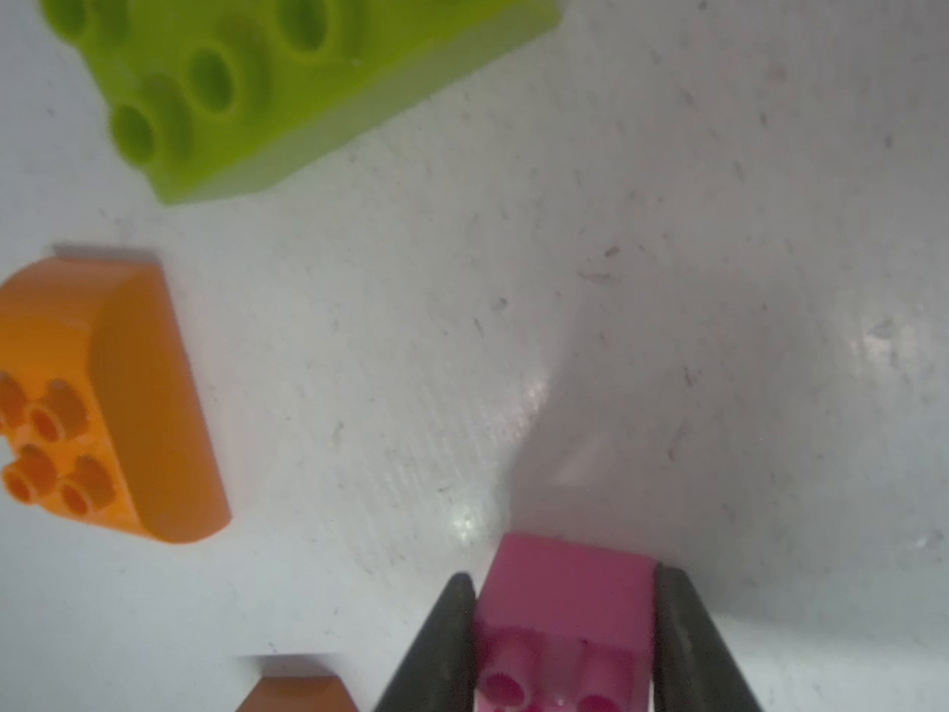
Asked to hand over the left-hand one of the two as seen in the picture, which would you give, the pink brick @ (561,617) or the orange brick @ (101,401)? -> The orange brick.
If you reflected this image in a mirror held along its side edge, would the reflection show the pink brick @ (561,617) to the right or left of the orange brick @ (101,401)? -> Left.
